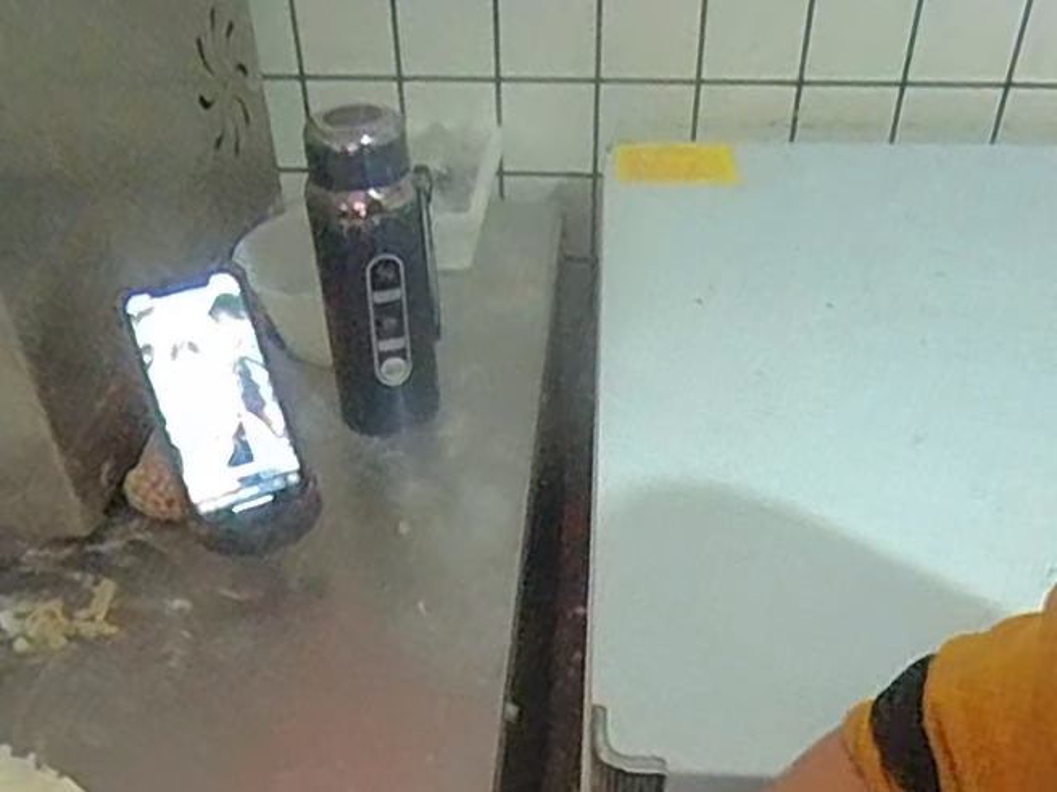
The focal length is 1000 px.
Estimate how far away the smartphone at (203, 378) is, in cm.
60.0
